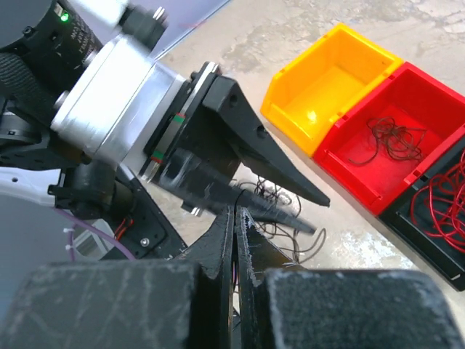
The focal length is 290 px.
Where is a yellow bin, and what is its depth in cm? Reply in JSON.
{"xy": [312, 92], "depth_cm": 49.4}
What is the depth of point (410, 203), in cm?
39.4
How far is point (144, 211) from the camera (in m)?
0.47
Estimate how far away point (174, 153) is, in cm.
15.3
